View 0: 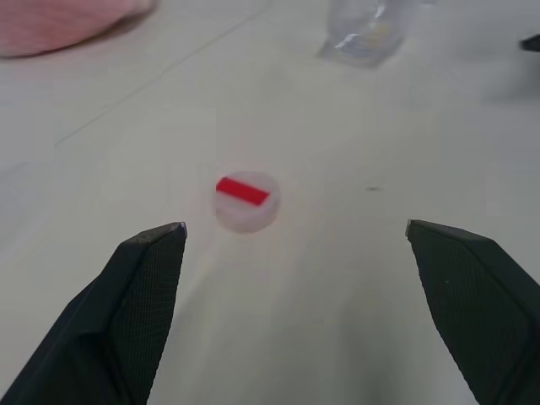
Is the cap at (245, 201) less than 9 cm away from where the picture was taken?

no

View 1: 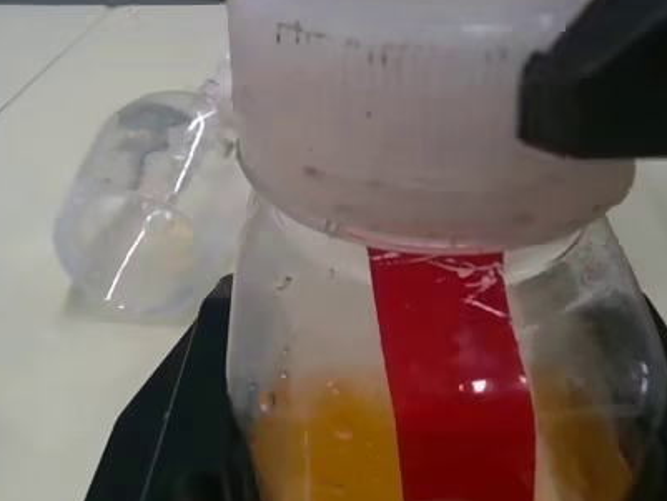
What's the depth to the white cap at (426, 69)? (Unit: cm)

5.0

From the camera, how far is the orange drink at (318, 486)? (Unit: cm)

6.1

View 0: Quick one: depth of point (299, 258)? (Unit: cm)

16.0

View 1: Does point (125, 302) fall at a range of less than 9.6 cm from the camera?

no

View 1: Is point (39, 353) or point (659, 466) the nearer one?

point (659, 466)

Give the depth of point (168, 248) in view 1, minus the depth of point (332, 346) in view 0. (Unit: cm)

12.1

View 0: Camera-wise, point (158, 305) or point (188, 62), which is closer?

point (158, 305)

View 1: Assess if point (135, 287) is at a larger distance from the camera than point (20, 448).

yes

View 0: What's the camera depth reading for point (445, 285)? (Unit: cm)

8.1

